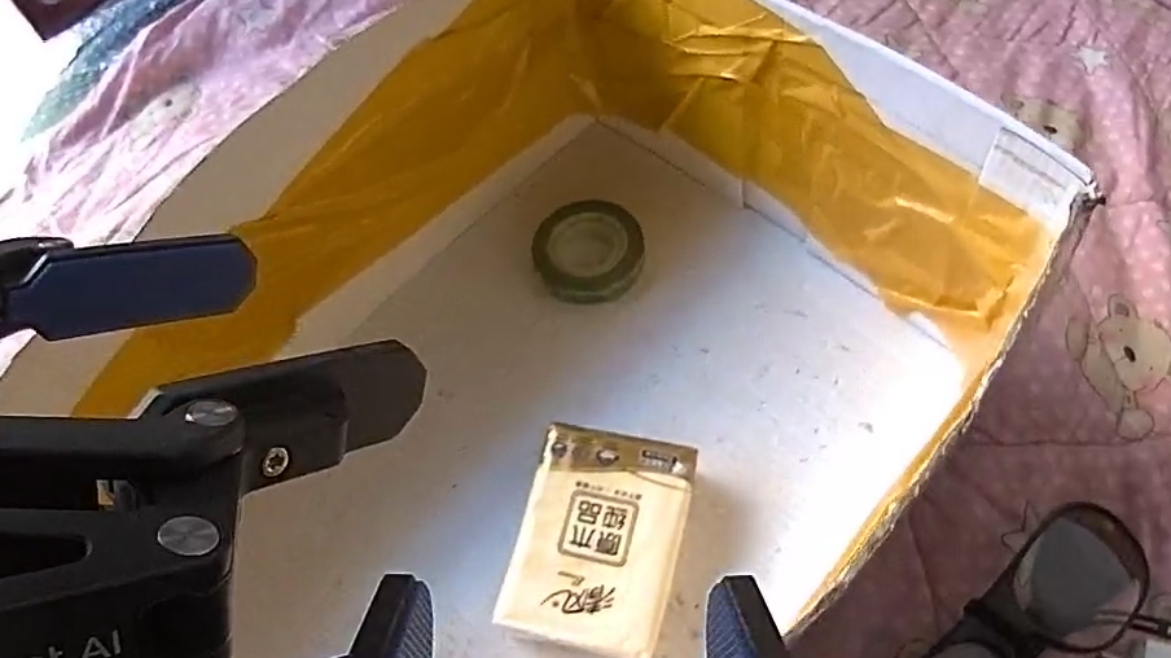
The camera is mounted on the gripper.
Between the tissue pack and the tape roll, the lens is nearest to the tissue pack.
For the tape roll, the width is 4.8 centimetres.
